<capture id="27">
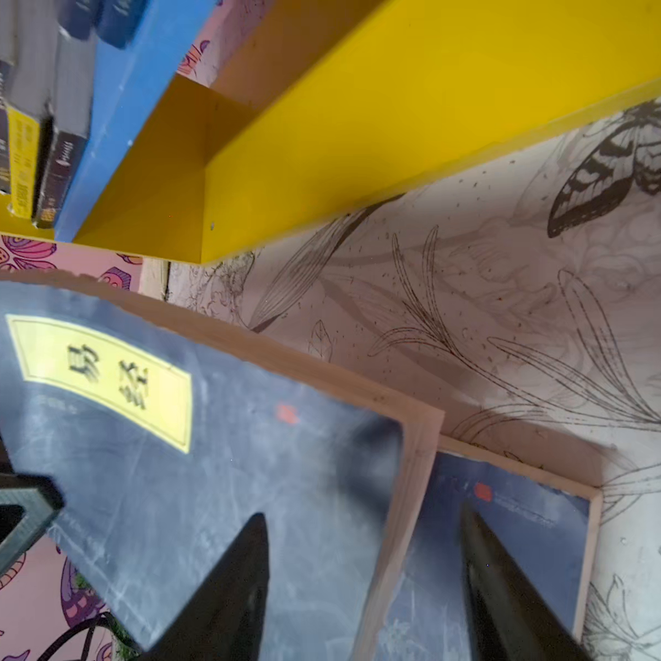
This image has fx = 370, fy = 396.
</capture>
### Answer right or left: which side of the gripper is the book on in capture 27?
Left.

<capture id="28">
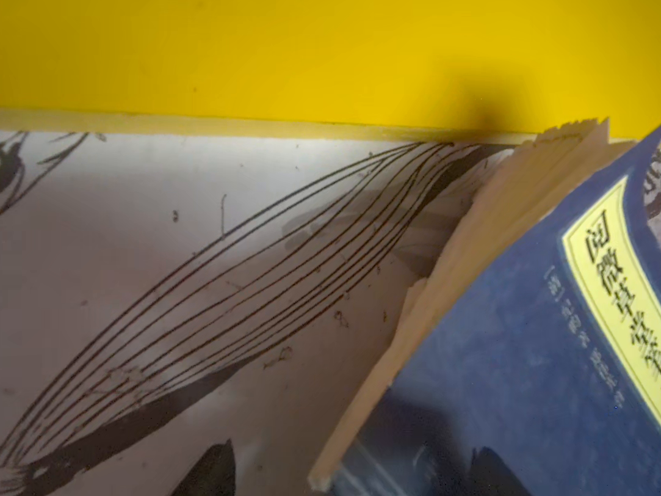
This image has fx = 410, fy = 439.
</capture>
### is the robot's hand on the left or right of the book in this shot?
Left.

